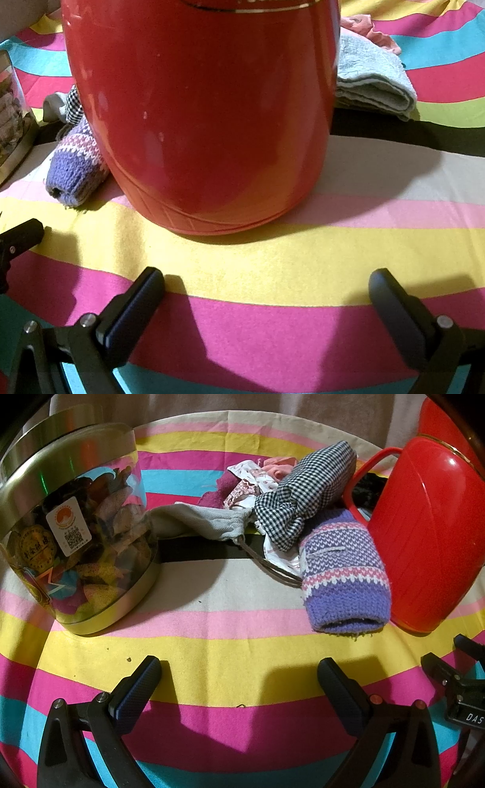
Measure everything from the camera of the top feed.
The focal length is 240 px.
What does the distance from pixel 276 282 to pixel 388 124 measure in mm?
163

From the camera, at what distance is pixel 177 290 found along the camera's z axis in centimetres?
10.5

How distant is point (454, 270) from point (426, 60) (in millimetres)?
279

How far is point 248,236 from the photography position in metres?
0.120

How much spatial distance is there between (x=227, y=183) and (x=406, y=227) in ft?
0.343

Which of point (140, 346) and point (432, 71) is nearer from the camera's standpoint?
point (140, 346)

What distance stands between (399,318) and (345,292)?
0.032 m

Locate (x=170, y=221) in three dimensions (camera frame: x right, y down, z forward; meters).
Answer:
(-0.033, 0.011, 0.106)

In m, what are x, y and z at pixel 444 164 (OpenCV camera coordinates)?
(0.160, -0.027, 0.143)

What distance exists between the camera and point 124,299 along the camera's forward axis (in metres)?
0.082

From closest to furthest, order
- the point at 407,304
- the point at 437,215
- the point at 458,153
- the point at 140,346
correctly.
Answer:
1. the point at 407,304
2. the point at 140,346
3. the point at 437,215
4. the point at 458,153

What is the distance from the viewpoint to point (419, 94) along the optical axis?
0.203m

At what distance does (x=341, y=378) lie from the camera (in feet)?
0.246

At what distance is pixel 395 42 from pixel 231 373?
0.349 meters

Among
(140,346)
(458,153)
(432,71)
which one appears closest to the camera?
(140,346)

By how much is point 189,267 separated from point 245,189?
1.89 inches

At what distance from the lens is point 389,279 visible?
3.35 inches

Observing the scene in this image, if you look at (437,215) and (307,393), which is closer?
(307,393)

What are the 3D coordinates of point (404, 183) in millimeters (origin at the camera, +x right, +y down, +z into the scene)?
(106, -9, 134)

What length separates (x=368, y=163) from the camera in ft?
0.481

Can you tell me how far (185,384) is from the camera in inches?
3.11

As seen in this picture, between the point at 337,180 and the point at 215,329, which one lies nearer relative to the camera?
the point at 215,329

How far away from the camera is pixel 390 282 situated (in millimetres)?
84
